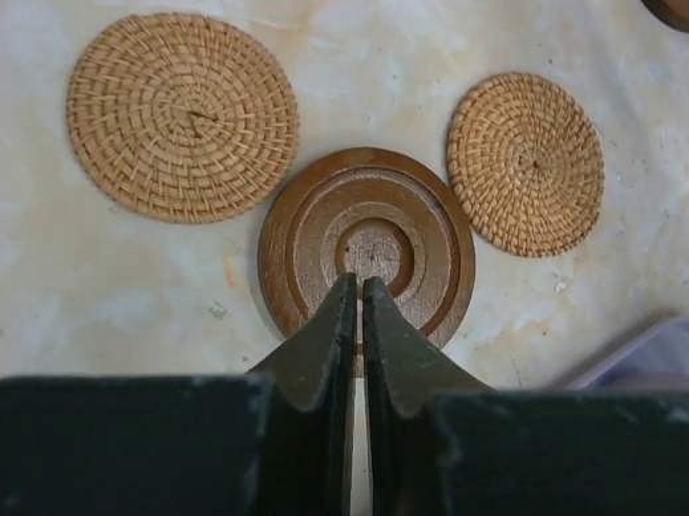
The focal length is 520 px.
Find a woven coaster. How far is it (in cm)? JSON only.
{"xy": [183, 124], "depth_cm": 22.8}
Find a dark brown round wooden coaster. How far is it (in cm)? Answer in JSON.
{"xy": [367, 212], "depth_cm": 25.0}
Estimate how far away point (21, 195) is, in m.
0.208
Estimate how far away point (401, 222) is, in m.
0.256
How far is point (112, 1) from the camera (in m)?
0.229
